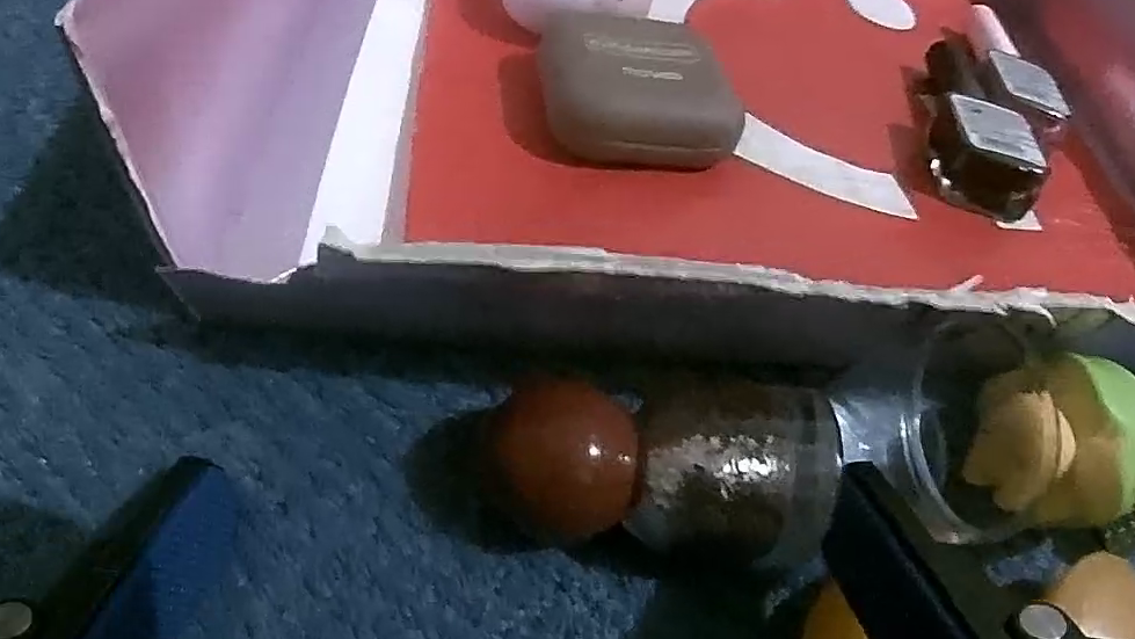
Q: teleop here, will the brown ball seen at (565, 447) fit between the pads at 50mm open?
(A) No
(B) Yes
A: B
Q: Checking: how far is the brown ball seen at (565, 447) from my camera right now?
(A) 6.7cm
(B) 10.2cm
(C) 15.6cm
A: B
